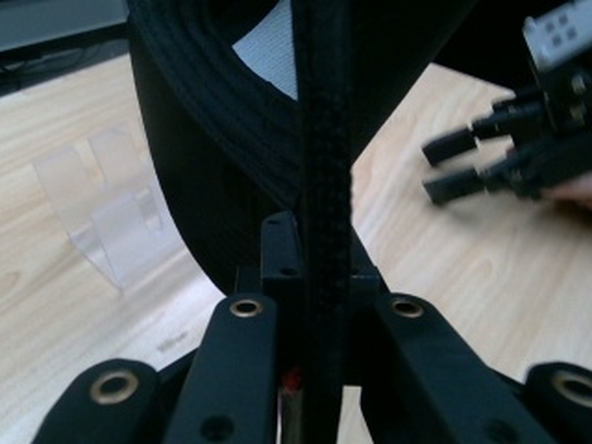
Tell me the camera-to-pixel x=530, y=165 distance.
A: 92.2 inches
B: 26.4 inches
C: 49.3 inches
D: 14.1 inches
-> D
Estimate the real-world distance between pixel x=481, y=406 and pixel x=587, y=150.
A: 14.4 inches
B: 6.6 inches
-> A
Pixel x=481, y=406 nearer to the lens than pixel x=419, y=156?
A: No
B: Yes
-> B
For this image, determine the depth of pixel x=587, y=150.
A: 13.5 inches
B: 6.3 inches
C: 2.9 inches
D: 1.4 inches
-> A
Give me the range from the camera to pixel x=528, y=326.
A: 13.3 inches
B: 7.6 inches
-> A
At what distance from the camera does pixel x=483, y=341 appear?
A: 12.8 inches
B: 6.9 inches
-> A
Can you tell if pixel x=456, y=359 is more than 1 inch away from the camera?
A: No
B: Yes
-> B
